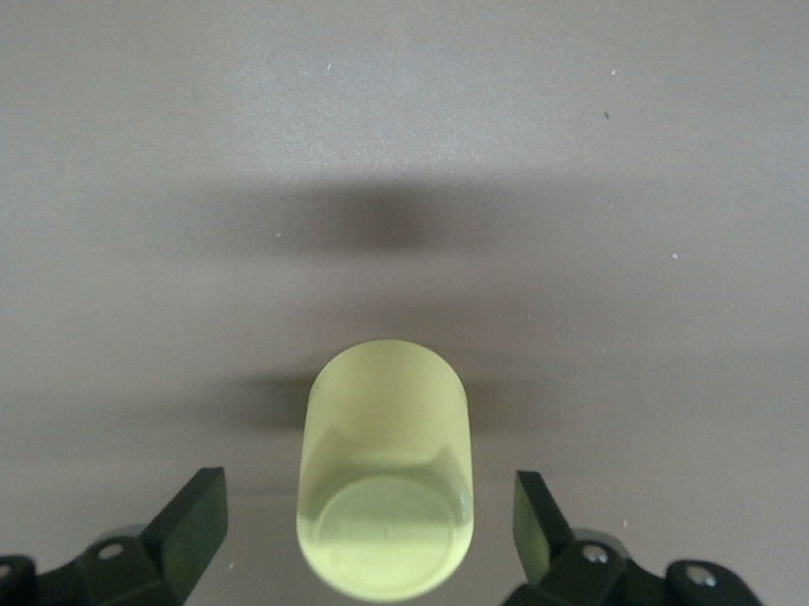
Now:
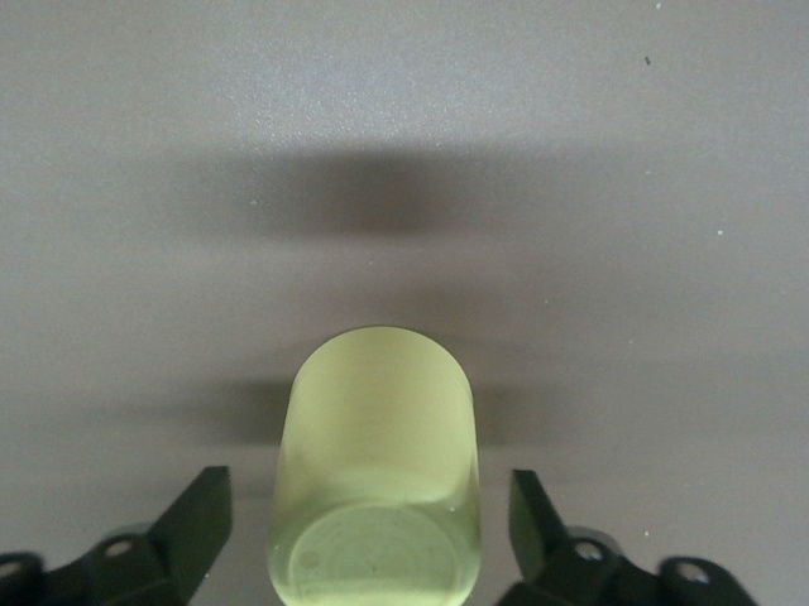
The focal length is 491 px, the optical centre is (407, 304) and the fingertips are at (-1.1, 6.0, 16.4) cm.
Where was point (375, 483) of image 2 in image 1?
[384, 465]
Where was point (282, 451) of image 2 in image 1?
[305, 441]
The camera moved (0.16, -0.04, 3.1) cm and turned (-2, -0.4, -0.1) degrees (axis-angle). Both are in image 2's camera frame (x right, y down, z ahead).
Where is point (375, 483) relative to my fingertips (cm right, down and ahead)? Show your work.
Same point in image 1: (384, 465)
Lens distortion: small
Without the rotation = (384, 465) rotated by (2, 0.4, 0.1) degrees = (387, 446)
Shift in y = 446 - 483 = -37 px
Pixels from centre = 446 - 304 = 142 px
Depth = (focal length * move down - pixels from centre * move ahead) / shift = (491 * (-0.04) - 142 * 3.1) / (-37) = (-19.64 - 440.2) / (-37) = -459.84 / (-37) = 12.4 cm
Right of the camera = (x - centre x) * depth / focal length = (375 - 407) * 12.4 / 491 = -0.8 cm
Down from the camera = (y - centre y) * depth / focal length = (483 - 304) * 12.4 / 491 = 4.5 cm
From the fingertips = (right, down, depth) - fingertips = (-0.8, 4.5, 12.4) - (-1.1, 6.0, 16.4) = (0.3, -1.5, -4.0) cm
Would the fingertips close on that exact spot? no
